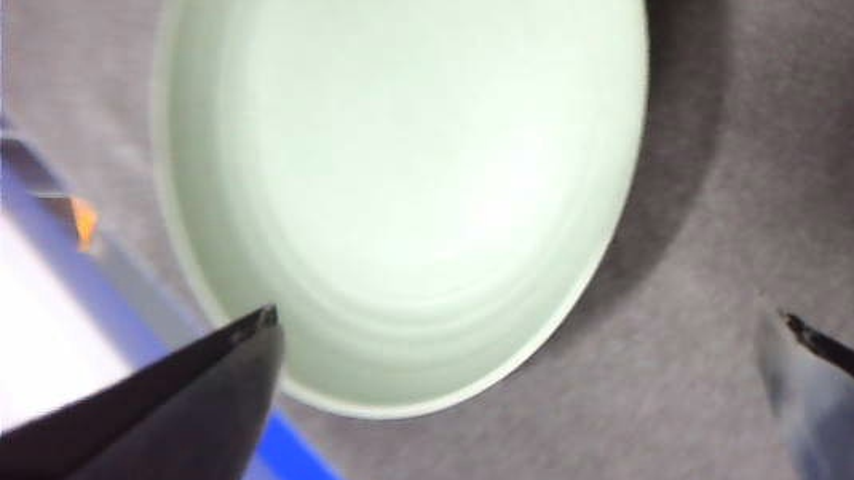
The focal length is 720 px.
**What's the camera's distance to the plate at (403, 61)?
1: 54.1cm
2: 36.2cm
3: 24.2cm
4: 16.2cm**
3

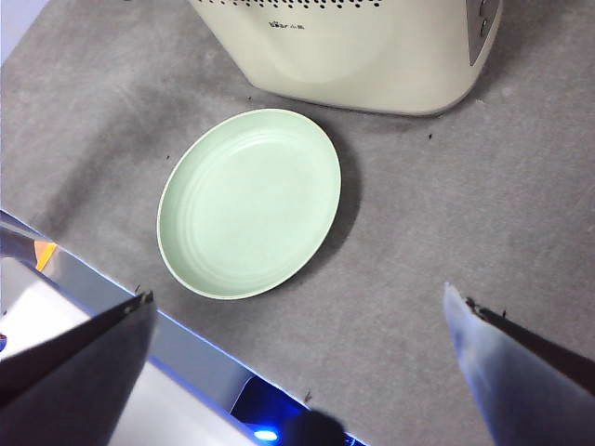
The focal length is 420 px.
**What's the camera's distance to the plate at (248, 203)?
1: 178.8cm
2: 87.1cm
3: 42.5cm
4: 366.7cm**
3

